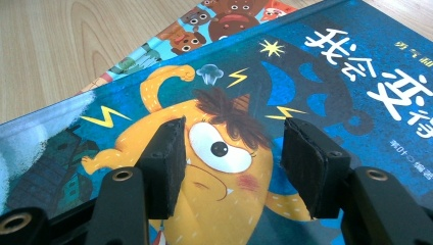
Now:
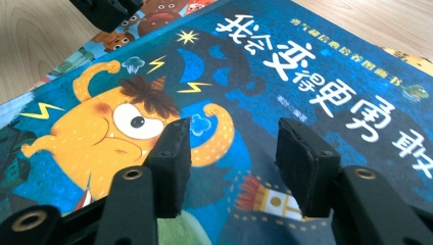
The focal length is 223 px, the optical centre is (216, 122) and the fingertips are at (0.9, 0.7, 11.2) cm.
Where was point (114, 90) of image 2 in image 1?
[189, 103]
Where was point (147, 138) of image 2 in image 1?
[232, 172]
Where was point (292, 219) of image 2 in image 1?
out of view
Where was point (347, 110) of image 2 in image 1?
out of view
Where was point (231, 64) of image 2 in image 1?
[328, 90]
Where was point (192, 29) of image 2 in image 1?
[276, 39]
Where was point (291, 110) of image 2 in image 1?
[411, 162]
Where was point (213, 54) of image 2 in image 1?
[305, 74]
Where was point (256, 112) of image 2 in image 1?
[366, 158]
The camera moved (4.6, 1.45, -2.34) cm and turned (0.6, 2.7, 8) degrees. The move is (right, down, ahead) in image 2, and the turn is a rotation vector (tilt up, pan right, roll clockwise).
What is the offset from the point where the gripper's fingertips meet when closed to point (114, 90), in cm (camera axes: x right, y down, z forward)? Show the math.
Same point in image 1: (189, 103)
Lens distortion: small
With the camera's turn undone = (189, 103) rotated by (-0.6, -2.7, -8) degrees = (176, 110)
Disparity in x = 176 - 114 = 62 px
Pixels from centre = 176 - 216 = -40 px
Depth = (focal length · move right - pixels from centre · move ahead) / disparity = (223 · 4.6 - (-40) · (-2.34)) / 62 = (1025.8 - 93.6) / 62 = 932.2 / 62 = 15.0 cm
Right of the camera = (x - centre x) · depth / focal length = (114 - 216) · 15.0 / 223 = -6.9 cm
Down from the camera = (y - centre y) · depth / focal length = (90 - 122) · 15.0 / 223 = -2.2 cm
Offset = (right, down, depth) - fingertips = (-6.9, -2.2, 15.0) - (0.9, 0.7, 11.2) = (-7.8, -2.9, 3.8) cm
Between the fingers? no
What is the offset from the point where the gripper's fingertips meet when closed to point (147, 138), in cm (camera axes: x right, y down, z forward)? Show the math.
Same point in image 1: (232, 172)
Lens distortion: small
With the camera's turn undone = (232, 172) rotated by (-0.6, -2.7, -8) degrees = (228, 172)
Disparity in x = 228 - 147 = 81 px
Pixels from centre = 228 - 216 = 12 px
Depth = (focal length · move right - pixels from centre · move ahead) / disparity = (223 · 4.6 - 12 · (-2.34)) / 81 = (1025.8 - (-28.08)) / 81 = 1053.88 / 81 = 13.0 cm
Right of the camera = (x - centre x) · depth / focal length = (147 - 216) · 13.0 / 223 = -4.0 cm
Down from the camera = (y - centre y) · depth / focal length = (138 - 122) · 13.0 / 223 = 0.9 cm
Offset = (right, down, depth) - fingertips = (-4.0, 0.9, 13.0) - (0.9, 0.7, 11.2) = (-4.9, 0.2, 1.8) cm
Between the fingers? no
